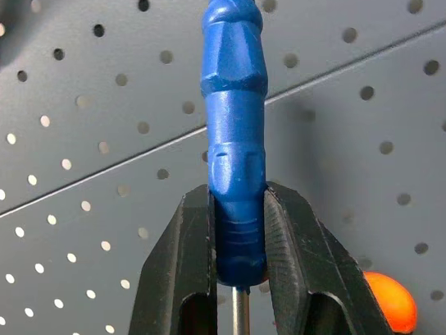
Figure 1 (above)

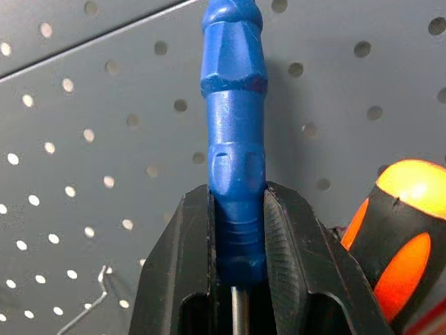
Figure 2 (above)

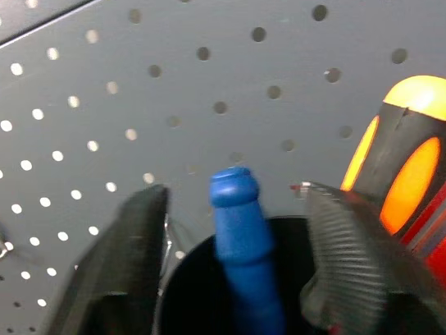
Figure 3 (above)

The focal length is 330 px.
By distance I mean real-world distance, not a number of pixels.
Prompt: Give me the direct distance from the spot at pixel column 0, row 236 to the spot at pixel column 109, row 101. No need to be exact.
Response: Approx. 0.13 m.

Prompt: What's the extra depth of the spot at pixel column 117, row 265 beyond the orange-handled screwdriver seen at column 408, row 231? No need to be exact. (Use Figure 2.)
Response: Approx. 0.10 m.

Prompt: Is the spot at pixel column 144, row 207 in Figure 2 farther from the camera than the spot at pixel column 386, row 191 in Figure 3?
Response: Yep.

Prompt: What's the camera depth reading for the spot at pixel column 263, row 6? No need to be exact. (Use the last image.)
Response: Approx. 0.13 m.

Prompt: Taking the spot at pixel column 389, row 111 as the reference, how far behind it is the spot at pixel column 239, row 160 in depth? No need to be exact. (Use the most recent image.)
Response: Approx. 0.06 m.

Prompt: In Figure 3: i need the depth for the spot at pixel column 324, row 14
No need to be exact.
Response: Approx. 0.13 m.

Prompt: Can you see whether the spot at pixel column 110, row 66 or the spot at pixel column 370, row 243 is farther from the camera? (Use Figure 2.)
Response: The spot at pixel column 110, row 66.

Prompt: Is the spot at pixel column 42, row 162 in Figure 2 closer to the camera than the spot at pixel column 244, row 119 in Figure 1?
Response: Nope.

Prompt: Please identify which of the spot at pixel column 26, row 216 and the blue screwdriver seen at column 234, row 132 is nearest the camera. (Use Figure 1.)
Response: The blue screwdriver seen at column 234, row 132.

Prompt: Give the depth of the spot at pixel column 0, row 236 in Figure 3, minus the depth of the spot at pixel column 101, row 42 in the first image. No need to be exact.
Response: 0.04 m.

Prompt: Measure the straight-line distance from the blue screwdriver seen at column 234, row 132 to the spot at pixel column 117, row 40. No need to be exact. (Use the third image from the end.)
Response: Approx. 0.10 m.

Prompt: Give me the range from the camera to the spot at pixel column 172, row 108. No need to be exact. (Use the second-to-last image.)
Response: Approx. 0.15 m.

